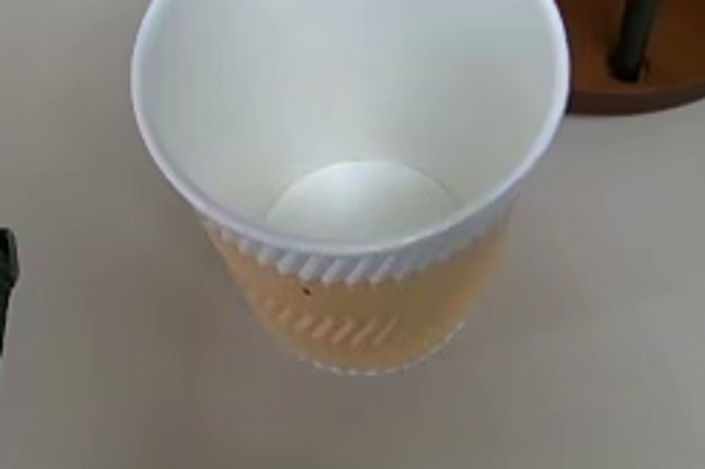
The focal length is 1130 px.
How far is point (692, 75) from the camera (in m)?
0.26
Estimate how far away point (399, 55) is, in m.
0.23
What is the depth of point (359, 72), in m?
0.23
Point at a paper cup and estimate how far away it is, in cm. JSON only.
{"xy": [353, 132], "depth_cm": 24.3}
